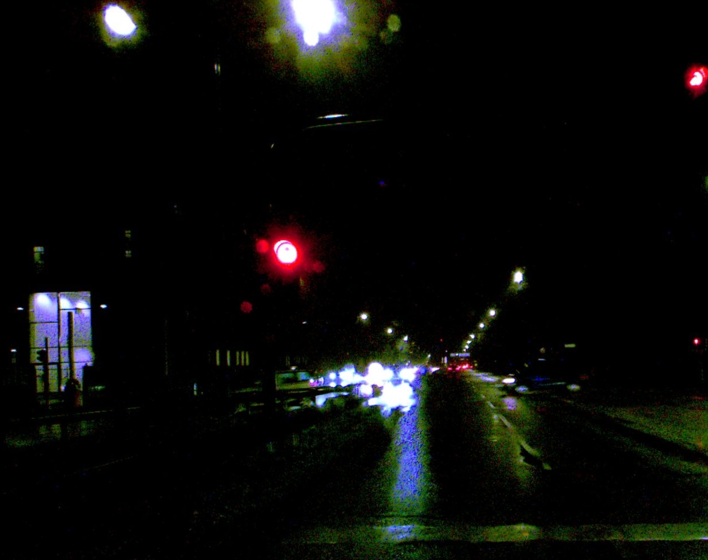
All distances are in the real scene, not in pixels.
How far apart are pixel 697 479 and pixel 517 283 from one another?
49863 millimetres

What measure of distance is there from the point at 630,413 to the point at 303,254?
11.3 m

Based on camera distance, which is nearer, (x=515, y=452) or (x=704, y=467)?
(x=704, y=467)

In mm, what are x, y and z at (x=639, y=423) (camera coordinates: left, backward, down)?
(-6989, -12506, 3420)

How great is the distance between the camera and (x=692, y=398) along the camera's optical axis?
18.8 metres

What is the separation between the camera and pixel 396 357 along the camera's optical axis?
42.0 metres

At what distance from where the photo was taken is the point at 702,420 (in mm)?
12687

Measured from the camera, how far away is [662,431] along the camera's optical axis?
11.1 m

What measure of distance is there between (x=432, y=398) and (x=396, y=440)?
3080 cm

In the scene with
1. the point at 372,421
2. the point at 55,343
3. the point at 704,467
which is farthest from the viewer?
the point at 55,343

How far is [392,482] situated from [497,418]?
8.32 metres

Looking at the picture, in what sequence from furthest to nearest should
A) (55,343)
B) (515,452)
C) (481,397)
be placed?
(55,343) → (481,397) → (515,452)

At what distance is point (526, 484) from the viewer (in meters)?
6.75

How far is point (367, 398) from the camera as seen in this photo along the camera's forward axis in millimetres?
15113

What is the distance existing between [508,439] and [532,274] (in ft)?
161

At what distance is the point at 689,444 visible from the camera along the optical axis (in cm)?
908

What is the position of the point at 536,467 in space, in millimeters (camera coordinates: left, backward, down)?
(-2728, -7853, 2777)

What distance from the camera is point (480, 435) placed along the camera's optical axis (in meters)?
11.7

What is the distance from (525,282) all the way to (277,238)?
4905cm

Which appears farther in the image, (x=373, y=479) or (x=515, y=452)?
(x=515, y=452)

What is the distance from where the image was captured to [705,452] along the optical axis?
8.32 m

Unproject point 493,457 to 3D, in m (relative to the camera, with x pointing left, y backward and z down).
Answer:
(-2.30, -8.80, 2.91)
